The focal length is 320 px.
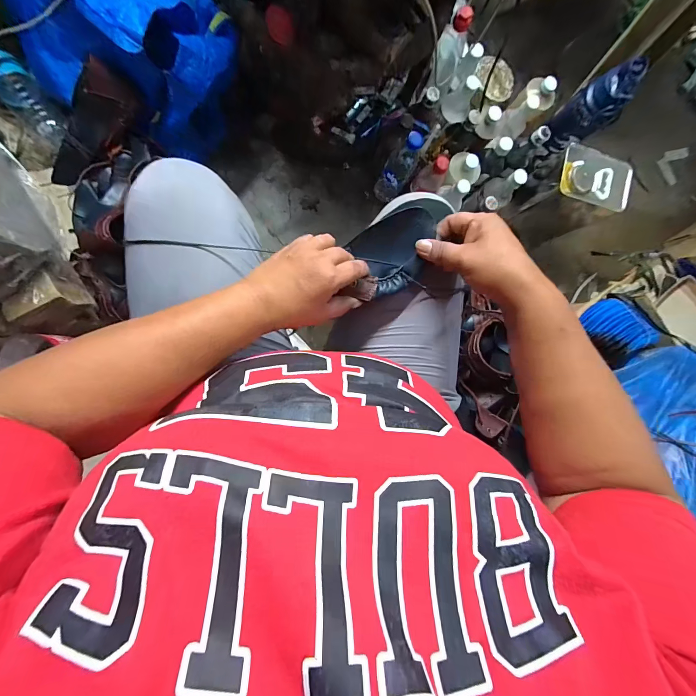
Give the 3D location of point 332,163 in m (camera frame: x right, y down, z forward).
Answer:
(-0.037, -0.453, 0.794)

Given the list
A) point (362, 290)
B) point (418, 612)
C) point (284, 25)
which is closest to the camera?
point (418, 612)

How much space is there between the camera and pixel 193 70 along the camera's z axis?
20.11 inches

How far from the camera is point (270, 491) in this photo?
15.8 cm

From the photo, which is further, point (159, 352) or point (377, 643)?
point (159, 352)

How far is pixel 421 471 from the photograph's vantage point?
17.5cm

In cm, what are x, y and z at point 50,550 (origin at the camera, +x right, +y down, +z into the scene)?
(-13.6, 9.2, 14.7)

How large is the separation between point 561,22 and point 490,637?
4.462 ft

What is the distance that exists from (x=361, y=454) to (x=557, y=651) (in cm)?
11.4

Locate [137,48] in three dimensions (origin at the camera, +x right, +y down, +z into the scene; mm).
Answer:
(-332, -471, 507)

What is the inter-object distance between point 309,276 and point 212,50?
514 millimetres

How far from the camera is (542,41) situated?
0.87 metres

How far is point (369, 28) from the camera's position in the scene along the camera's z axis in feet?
1.65

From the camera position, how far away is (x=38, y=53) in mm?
584

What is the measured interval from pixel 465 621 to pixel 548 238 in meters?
0.98

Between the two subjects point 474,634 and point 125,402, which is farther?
point 125,402

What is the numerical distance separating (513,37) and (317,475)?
123.9 cm

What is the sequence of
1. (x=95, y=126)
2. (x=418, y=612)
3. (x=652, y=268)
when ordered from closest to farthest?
(x=418, y=612) → (x=95, y=126) → (x=652, y=268)

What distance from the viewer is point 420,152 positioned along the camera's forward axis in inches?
27.50

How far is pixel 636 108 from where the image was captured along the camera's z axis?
41.53 inches

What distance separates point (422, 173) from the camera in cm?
71.2

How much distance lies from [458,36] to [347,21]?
0.32 meters

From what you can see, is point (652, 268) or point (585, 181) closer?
point (585, 181)
